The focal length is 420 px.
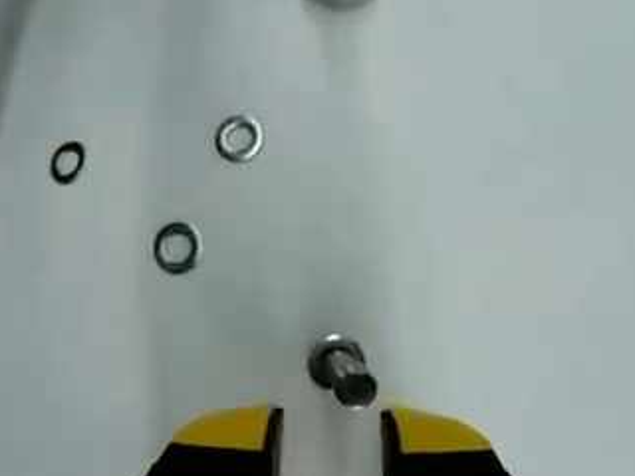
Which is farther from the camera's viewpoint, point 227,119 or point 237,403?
point 227,119

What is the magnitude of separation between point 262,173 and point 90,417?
0.121 meters

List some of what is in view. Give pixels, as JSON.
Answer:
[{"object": "small bolt", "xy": [340, 369]}]

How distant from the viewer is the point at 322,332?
0.150 metres

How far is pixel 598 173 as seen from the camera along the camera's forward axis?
165mm

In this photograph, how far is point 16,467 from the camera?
133 millimetres

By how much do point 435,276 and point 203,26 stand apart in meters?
0.151

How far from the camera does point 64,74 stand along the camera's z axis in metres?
0.169

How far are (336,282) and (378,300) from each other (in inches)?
0.66

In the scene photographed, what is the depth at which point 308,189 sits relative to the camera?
0.160 metres

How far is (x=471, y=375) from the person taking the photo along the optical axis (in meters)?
0.147

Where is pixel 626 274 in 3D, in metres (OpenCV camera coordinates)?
(0.143, 0.018, 0.156)

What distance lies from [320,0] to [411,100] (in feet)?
0.221

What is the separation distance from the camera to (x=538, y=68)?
17.5 centimetres

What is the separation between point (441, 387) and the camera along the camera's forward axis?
0.146 metres

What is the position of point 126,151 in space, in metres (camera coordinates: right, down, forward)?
(-0.080, -0.036, 0.161)
